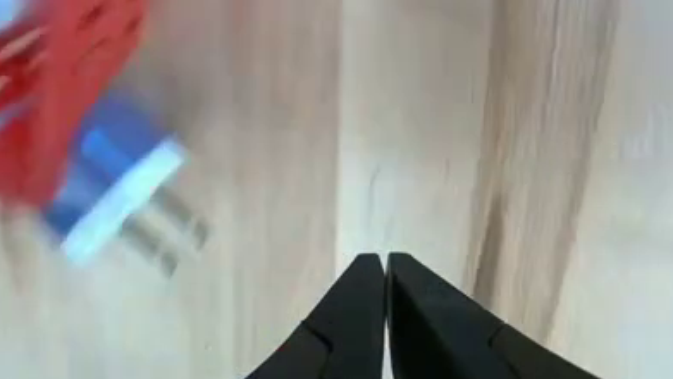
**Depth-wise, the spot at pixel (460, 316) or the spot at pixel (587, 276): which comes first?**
spot at pixel (460, 316)

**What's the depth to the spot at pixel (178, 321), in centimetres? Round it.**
18

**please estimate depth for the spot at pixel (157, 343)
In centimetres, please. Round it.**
18

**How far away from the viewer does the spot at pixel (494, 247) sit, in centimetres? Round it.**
15

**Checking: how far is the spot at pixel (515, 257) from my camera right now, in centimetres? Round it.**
15

